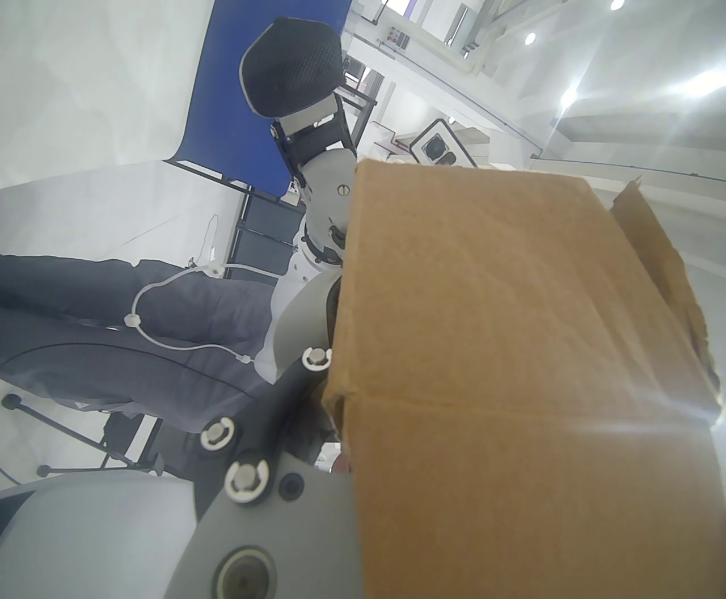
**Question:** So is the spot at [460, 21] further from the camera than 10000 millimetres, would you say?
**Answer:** nope

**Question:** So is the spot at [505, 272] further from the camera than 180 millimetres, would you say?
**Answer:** nope

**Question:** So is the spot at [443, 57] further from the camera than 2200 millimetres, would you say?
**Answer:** yep

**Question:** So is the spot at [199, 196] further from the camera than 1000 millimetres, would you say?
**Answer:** yep

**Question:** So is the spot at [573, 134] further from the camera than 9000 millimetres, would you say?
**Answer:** nope

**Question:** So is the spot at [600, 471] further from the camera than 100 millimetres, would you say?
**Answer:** nope

